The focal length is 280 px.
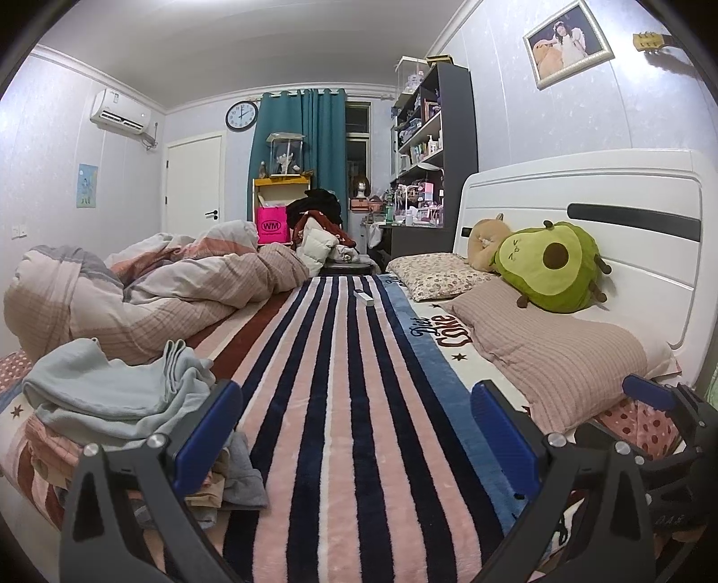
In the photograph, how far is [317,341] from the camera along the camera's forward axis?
2.386 feet

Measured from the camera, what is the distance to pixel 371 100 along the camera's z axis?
2.682 meters

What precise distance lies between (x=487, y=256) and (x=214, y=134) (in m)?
3.344

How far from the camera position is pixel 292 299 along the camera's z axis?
3.580ft

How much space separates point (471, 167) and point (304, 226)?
4.438 ft

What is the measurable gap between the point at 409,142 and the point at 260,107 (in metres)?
1.872

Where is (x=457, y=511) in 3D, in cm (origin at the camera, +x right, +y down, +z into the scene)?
(11.5, 24.1, 23.5)

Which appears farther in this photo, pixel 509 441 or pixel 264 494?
pixel 264 494

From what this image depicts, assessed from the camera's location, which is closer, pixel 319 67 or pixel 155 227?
pixel 319 67

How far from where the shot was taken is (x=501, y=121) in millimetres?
1175

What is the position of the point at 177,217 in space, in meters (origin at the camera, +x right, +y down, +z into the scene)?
(-2.295, -1.082, 2.852)

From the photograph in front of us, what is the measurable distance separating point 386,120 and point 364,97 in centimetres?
41.3

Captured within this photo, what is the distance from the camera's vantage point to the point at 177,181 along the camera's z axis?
8.916ft

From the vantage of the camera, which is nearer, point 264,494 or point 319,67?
point 264,494

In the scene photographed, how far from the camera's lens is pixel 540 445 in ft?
0.219

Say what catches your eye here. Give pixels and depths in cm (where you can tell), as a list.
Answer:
- rumpled duvet [148, 292]: 61.9 cm
- avocado plush [552, 265]: 64.2 cm
- white headboard [628, 202]
- striped bed blanket [359, 404]: 46.1 cm
- small white remote [364, 297]: 106.8 cm

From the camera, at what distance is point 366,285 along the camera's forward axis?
130.9 cm

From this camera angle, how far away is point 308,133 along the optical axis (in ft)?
8.735
